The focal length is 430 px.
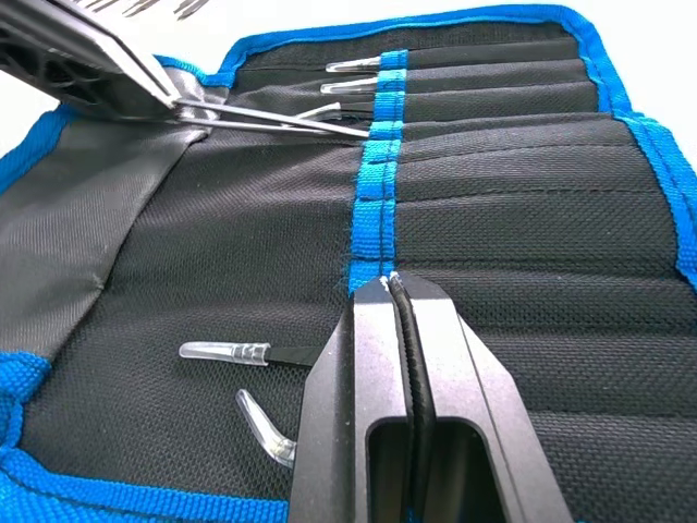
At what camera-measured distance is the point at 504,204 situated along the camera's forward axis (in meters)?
0.116

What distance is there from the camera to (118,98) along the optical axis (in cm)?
15.4

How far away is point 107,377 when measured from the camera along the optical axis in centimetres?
11.1

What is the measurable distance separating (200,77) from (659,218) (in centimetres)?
19.0

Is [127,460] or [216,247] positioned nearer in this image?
[127,460]

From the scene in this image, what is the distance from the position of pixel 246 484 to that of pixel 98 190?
120 millimetres

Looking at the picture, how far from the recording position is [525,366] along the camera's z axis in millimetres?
92

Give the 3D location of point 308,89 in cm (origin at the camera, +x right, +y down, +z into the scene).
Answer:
(-1.7, -7.3, 18.5)

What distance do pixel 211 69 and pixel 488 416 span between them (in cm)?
21.7

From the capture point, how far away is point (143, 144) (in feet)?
0.542

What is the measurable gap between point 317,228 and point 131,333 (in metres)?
0.061

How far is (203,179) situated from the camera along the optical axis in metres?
0.156

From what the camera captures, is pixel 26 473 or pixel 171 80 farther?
pixel 171 80

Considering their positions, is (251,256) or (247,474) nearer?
(247,474)

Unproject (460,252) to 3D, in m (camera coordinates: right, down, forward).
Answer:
(0.029, -0.002, 0.113)

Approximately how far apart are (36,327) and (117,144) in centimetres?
7.7

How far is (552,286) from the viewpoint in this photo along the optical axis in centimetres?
10.3

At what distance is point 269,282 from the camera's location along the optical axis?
0.126 meters

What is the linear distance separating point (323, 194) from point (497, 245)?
0.182 feet

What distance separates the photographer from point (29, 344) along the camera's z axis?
0.119 m

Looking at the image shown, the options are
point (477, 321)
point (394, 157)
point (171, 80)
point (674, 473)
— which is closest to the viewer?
point (674, 473)

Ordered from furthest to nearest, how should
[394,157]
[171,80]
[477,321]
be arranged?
[171,80]
[394,157]
[477,321]

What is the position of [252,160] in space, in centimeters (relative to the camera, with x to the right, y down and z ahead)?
(-3.6, -3.7, 16.0)
